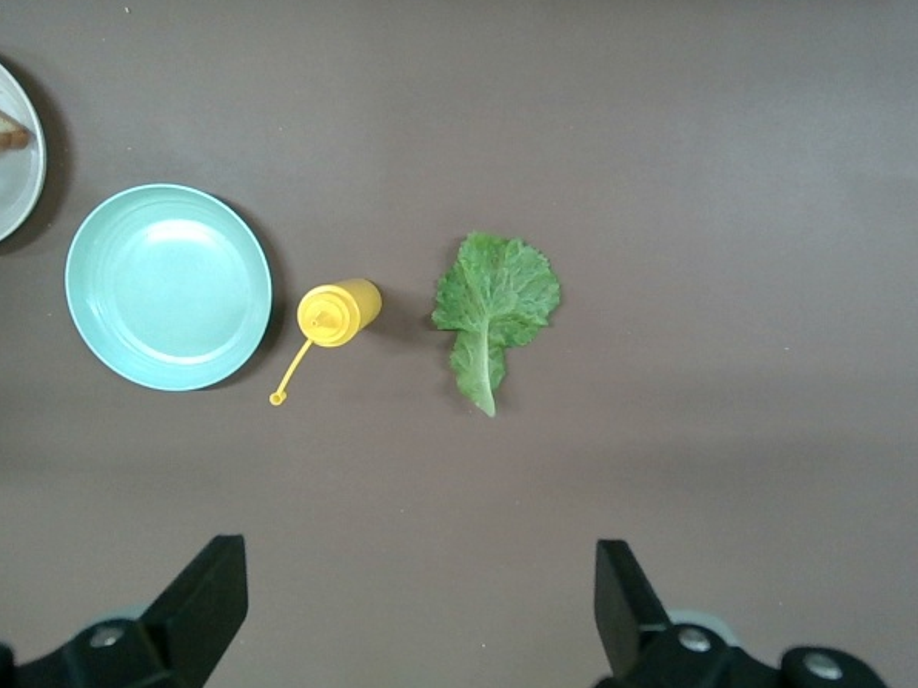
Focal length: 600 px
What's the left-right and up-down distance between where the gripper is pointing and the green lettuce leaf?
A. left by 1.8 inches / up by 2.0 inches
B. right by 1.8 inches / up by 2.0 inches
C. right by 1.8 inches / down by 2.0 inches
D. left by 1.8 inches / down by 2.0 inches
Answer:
B
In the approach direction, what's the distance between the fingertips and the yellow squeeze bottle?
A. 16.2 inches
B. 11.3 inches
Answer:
B
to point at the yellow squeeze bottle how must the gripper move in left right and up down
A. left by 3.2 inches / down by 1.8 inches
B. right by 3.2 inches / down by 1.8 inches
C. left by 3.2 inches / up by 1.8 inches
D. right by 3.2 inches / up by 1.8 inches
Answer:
C
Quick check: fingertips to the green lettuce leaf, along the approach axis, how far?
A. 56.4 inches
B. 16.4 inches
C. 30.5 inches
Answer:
B
